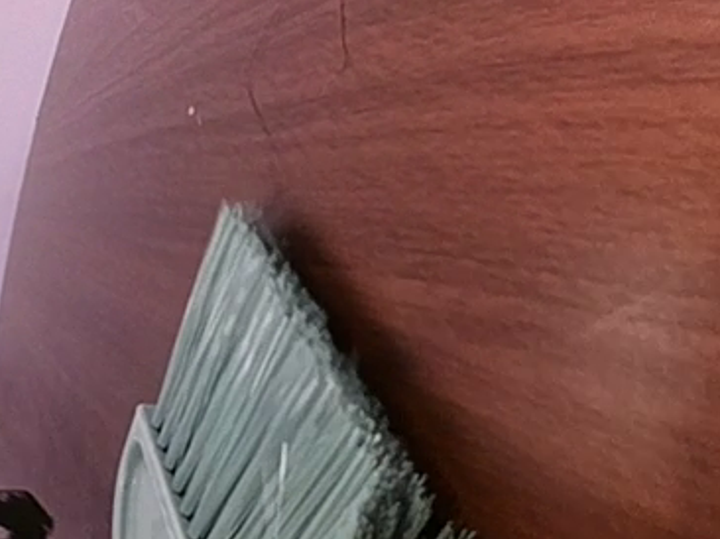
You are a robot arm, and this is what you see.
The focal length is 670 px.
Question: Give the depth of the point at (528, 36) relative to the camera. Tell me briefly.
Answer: 97 millimetres or so.

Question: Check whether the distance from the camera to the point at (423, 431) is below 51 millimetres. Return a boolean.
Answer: false

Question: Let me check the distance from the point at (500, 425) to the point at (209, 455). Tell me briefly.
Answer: Around 66 millimetres.

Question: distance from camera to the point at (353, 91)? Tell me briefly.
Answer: It's roughly 130 millimetres from the lens.

